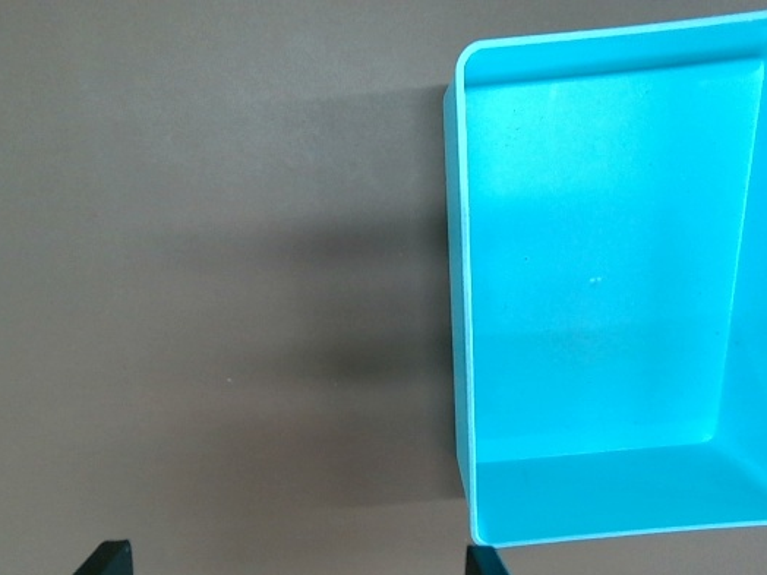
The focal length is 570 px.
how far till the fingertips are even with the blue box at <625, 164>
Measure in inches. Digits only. 10.4
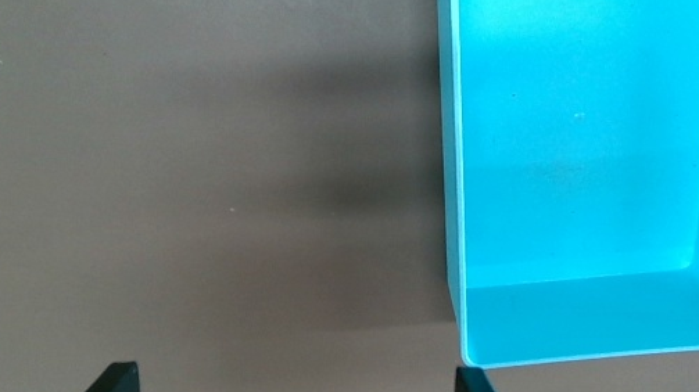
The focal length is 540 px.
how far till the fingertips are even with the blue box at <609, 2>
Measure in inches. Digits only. 10.4
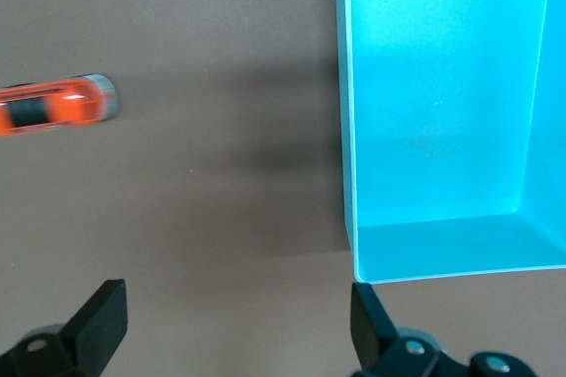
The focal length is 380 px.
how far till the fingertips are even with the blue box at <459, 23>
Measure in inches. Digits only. 10.4
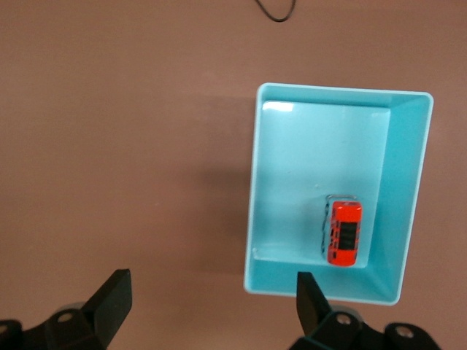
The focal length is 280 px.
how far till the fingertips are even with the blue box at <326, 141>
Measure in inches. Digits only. 13.6
